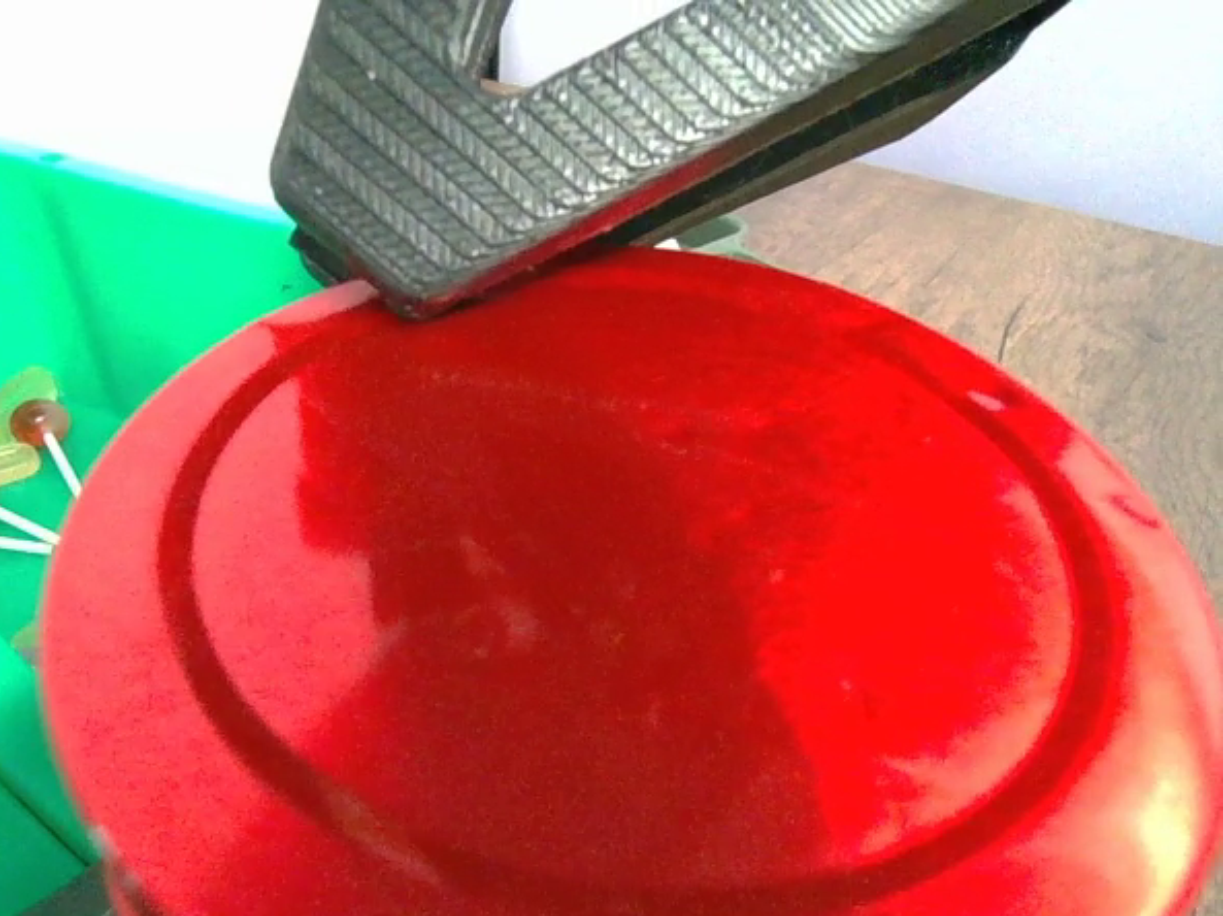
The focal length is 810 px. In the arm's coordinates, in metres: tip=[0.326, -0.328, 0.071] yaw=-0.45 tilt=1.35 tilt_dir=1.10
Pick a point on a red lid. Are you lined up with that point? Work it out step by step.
Red lid: at (648, 619)
Spot straight below the gripper: (576, 797)
Error right in the picture ≈ -0.001 m
Error up in the picture ≈ -0.023 m (as if seen from straight overhead; perspective puts the point's pixel above the landing spot)
Picture right, in the arm's axes = (cos(yaw), sin(yaw)) = (cos(-0.45), sin(-0.45)) = (0.900, -0.435)
Picture up, in the arm's axes = (-sin(yaw), cos(yaw)) = (0.435, 0.900)
Move = error right × picture right + error up × picture up = -0.001 × (0.900, -0.435) + (-0.023) × (0.435, 0.900) = (-0.011, -0.020) m
Goal = tip + move = (0.326, -0.328) + (-0.011, -0.020) = (0.315, -0.348) m
Distance to move = √((-0.011)² + (-0.020)²) = 0.023 m
Lined up (within 0.02 m)? 0.023 ≥ 0.02, so no
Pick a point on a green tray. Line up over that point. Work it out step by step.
Green tray: at (102, 277)
Spot straight below the gripper: (576, 797)
Error right in the picture ≈ -0.128 m
Error up in the picture ≈ 0.158 m
Picture right, in the arm's axes = (cos(yaw), sin(yaw)) = (cos(-0.45), sin(-0.45)) = (0.900, -0.435)
Picture up, in the arm's axes = (-sin(yaw), cos(yaw)) = (0.435, 0.900)
Move = error right × picture right + error up × picture up = -0.128 × (0.900, -0.435) + 0.158 × (0.435, 0.900) = (-0.046, 0.198) m
Goal = tip + move = (0.326, -0.328) + (-0.046, 0.198) = (0.280, -0.130) m
Distance to move = √((-0.046)² + 0.198²) = 0.203 m
Lined up before moving (within 0.02 m)? 0.203 ≥ 0.02, so no
